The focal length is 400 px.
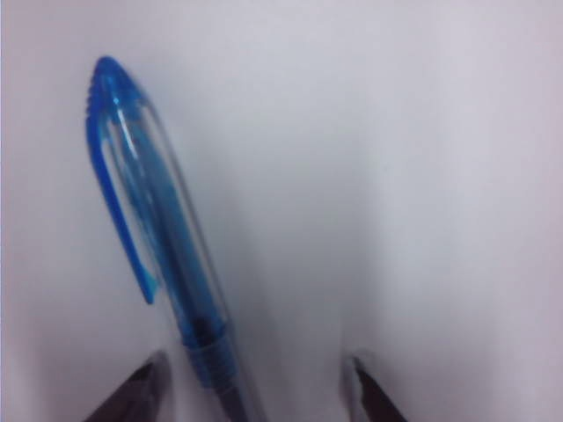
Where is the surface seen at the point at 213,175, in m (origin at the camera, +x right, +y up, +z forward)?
(-0.016, 0.007, 0.085)

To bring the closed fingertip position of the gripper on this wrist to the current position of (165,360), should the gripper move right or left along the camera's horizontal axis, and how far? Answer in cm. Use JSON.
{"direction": "left", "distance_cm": 1.9}

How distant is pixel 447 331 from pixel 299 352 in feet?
0.109

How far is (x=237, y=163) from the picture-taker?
8.5 centimetres

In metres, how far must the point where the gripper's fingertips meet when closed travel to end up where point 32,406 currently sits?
0.053

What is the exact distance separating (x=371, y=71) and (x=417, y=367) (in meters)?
0.065

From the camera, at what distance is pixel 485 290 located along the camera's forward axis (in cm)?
8.8

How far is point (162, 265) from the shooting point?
0.284 feet

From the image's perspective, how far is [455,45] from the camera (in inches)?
3.12

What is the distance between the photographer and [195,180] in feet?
0.280

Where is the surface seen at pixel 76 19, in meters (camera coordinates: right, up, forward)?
(-0.043, 0.038, 0.081)

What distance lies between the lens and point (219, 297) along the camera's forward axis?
8.9 centimetres

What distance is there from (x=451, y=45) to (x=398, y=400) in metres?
0.071

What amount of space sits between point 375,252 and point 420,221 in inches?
0.46

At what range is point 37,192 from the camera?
0.087 m

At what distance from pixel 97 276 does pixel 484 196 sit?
8.6 cm

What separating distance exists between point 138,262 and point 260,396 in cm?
4.3

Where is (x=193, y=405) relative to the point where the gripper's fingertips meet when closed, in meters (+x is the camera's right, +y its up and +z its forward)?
(-0.013, -0.010, 0.001)

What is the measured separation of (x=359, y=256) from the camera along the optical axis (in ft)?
0.285

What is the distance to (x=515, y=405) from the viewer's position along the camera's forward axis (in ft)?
0.304

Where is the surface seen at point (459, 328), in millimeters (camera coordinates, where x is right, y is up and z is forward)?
(38, -26, 89)
